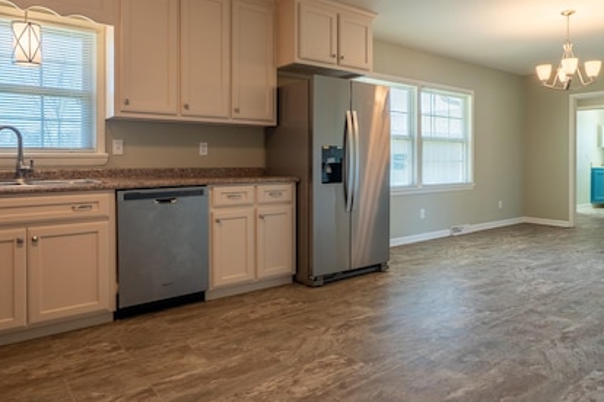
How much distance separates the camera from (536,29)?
4.67 meters

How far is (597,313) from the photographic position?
308 cm

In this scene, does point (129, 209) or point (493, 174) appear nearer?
point (129, 209)

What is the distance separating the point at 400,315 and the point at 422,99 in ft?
11.3

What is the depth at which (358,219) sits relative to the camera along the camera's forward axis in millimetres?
4221

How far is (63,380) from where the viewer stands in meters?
2.43

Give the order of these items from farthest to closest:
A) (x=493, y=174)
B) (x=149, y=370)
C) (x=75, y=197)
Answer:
(x=493, y=174), (x=75, y=197), (x=149, y=370)

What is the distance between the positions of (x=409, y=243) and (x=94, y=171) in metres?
3.69

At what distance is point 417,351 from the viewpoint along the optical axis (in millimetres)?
2595

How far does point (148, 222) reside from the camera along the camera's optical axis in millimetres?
3289

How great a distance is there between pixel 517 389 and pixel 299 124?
2.60 metres

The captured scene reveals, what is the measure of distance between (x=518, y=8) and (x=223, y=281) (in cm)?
358

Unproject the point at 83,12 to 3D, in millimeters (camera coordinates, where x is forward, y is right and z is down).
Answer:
(3172, -1448, -1273)

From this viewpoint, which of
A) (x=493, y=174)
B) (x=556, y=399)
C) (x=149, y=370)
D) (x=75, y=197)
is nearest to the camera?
(x=556, y=399)

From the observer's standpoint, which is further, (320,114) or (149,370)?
(320,114)

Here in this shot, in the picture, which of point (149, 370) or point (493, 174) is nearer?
point (149, 370)

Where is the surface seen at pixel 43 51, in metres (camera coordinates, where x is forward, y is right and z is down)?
(3.39, -1.81, -1.07)

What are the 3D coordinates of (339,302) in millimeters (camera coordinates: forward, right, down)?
(3544, 294, 765)

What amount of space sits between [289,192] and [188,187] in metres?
0.90

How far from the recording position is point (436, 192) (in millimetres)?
6028

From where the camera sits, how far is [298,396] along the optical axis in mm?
2166

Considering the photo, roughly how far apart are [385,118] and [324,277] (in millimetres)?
1610

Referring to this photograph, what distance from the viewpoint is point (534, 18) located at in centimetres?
429
